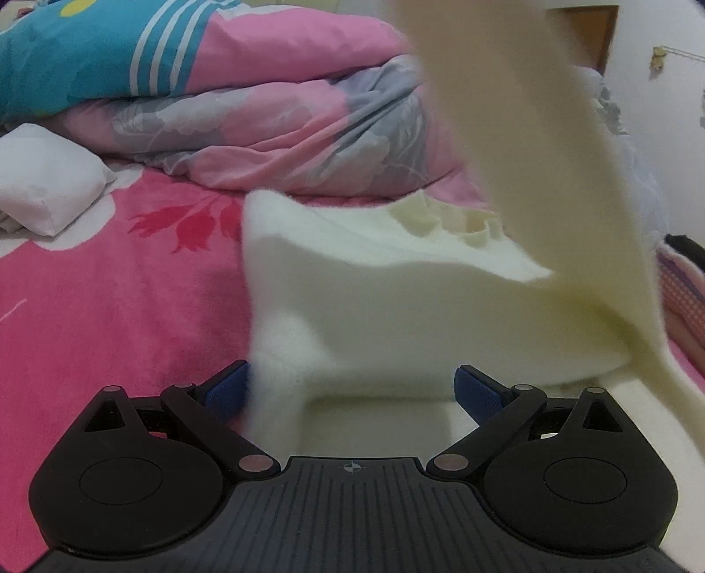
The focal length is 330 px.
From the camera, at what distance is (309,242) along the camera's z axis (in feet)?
0.708

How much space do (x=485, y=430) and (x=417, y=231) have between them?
0.284 metres

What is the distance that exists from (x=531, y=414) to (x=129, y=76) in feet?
1.441

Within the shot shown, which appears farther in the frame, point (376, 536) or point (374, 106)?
point (374, 106)

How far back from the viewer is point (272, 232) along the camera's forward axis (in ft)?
0.714

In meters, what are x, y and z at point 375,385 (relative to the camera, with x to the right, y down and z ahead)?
(0.009, 0.040, 0.136)

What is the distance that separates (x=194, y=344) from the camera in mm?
157

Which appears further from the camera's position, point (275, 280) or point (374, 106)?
point (374, 106)

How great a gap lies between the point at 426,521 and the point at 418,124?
0.393m

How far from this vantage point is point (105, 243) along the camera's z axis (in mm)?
205

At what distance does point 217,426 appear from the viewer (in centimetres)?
7.3

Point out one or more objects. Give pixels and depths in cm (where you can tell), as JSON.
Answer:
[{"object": "pink bed sheet", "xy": [110, 286], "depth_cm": 17.1}, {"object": "blurry cream band", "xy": [528, 146]}, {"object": "cream sweater", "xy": [396, 317]}, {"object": "rumpled quilt", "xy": [286, 119], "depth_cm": 32.7}]

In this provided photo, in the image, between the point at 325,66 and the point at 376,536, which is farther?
the point at 325,66

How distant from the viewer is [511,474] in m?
0.054

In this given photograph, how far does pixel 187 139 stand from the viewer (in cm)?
30.9

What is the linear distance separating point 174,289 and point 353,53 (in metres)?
0.400

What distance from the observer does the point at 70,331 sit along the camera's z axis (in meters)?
0.130

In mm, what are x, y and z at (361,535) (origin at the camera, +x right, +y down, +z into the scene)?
(1, 40, 43)
